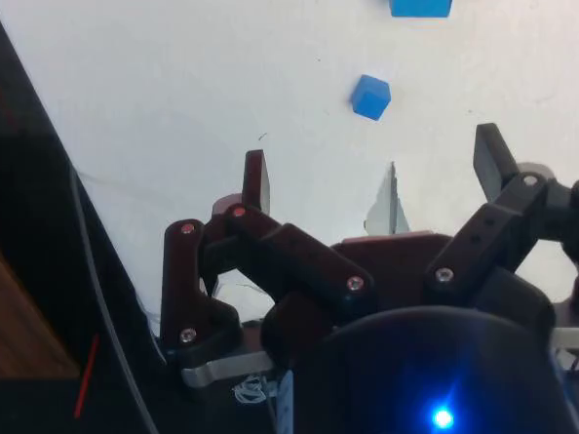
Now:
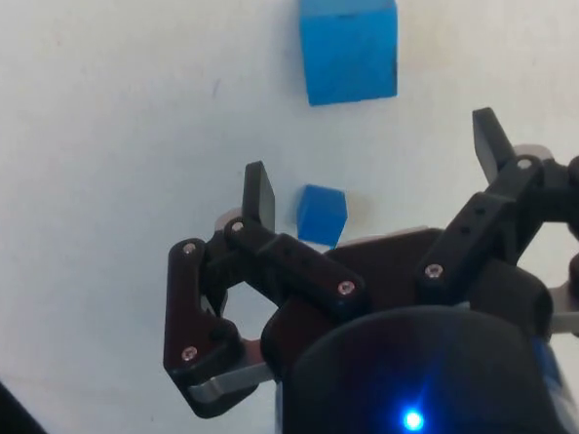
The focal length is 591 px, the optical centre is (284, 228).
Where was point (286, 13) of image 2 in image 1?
out of view
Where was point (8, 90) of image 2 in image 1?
out of view
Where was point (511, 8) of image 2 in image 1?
out of view
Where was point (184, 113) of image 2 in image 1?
[291, 11]
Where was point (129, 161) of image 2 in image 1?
[242, 42]
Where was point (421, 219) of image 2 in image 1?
[435, 110]
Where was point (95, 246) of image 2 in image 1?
[198, 104]
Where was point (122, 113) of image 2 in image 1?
[248, 6]
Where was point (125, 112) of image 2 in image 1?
[250, 5]
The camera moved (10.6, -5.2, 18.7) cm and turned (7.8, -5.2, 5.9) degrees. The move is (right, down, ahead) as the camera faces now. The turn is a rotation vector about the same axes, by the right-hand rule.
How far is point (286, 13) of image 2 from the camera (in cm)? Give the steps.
In image 1: out of view, so can't triangulate
Estimated depth ≈ 34.3 cm
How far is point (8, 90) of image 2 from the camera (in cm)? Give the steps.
In image 1: out of view, so can't triangulate
Estimated depth ≈ 38.1 cm
